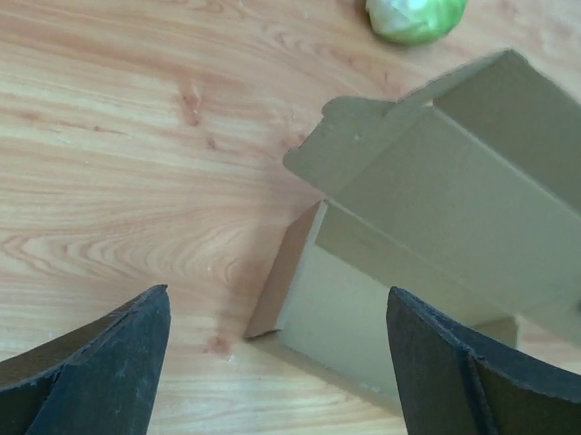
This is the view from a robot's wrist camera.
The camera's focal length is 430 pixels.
Q1. Which direction, right or left, would a camera pan that heads away from the box located at (496, 209)?
a: left b: right
A1. a: left

Q2. Scanning the camera image from right to left, does the cabbage show up later than the gripper?
a: no b: yes
A2. a: no

Q3. Would the cabbage sit on the left once the photo is rotated through 180 degrees?
a: no b: yes
A3. b: yes

Q4. Suppose someone pokes the box located at (496, 209) so it slides left in the picture; does it go away from the centre or toward the centre of the frame?
a: toward the centre b: away from the centre
A4. a: toward the centre

